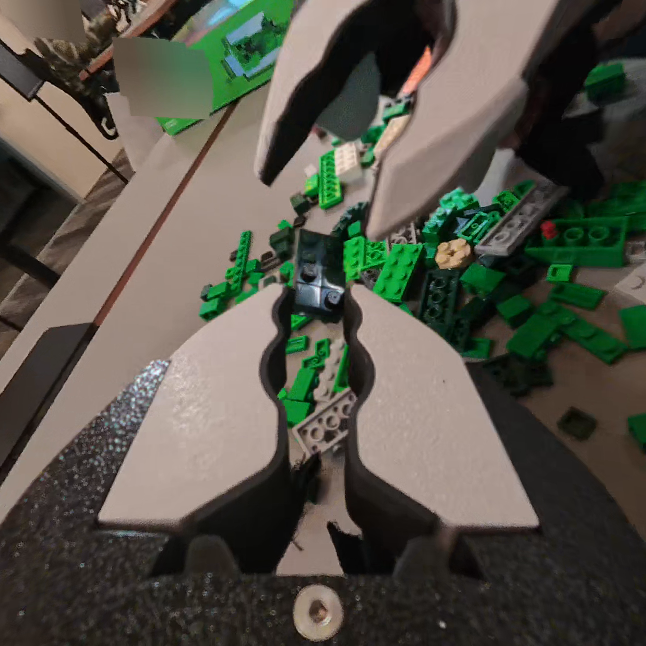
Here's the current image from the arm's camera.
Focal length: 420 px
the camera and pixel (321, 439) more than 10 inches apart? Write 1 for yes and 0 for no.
0

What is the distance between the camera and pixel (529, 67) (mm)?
108 millimetres

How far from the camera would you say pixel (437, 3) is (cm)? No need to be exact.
16 centimetres

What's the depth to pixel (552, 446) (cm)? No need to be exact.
8 centimetres

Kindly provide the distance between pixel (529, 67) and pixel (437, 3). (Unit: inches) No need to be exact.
3 inches

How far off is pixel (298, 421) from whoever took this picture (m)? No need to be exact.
0.19 metres

